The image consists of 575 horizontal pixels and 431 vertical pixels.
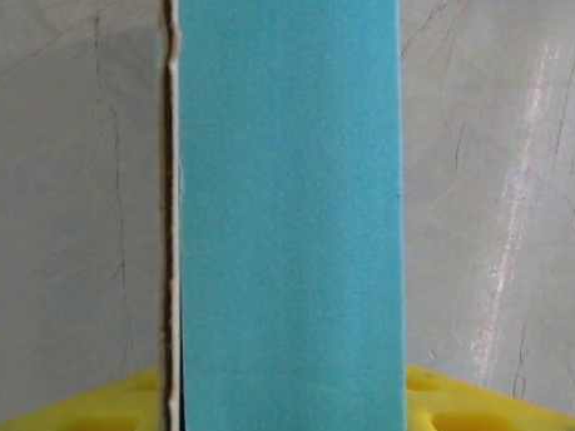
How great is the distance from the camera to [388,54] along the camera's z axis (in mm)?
61

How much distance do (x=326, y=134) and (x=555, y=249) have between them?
168mm

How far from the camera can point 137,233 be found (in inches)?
7.57

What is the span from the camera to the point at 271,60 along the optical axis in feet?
0.197

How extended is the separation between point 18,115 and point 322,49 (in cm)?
17.1

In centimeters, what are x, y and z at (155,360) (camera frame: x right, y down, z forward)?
(-5.2, 5.7, 19.6)

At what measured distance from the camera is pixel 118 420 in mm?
71

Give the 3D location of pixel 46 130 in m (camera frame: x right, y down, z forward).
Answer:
(-0.094, -0.033, 0.190)

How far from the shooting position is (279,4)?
60 mm

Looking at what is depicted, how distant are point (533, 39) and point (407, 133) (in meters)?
0.061

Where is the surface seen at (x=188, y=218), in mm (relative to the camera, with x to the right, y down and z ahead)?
(-12, 0, 60)

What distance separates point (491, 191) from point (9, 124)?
19.1cm

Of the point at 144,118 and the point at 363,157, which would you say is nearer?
the point at 363,157

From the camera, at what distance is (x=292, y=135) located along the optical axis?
2.38 inches

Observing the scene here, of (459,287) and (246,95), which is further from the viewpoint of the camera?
(459,287)

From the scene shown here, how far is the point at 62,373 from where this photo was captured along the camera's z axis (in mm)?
195

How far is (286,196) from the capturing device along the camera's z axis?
0.061 meters

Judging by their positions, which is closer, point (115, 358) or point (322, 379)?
point (322, 379)

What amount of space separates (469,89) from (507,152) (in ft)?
0.094

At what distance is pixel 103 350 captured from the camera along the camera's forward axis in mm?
195
